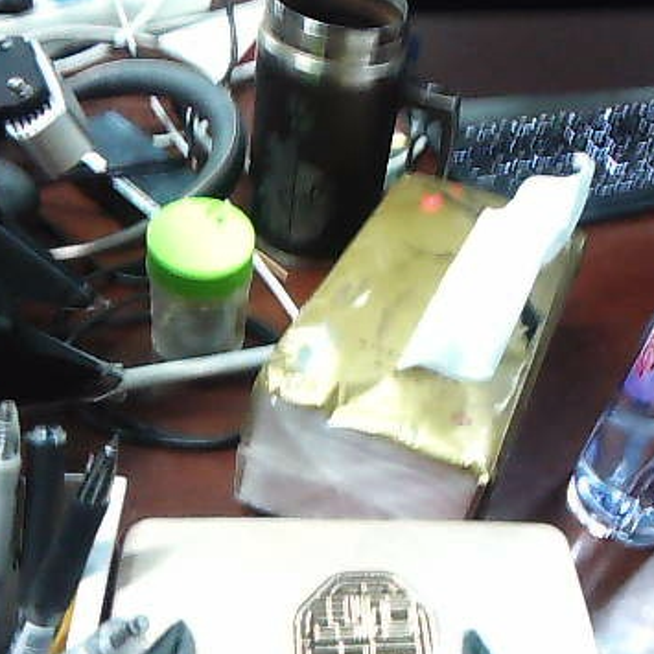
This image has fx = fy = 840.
Q: Scanning the photo from top to bottom, which of the steel mug or the cream box lid would you reach first?
A: the steel mug
Q: If a robot told to pick up whichever of the cream box lid or the steel mug is on the left grabbed the wrong one, which did it grab?
A: the cream box lid
Q: Cutting the print down the middle and keeping only the left piece, would you still have most of the cream box lid?
A: no
Q: If the photo is trimmed a little at a time from the top, which of the steel mug or the cream box lid gets cut off first?
A: the steel mug
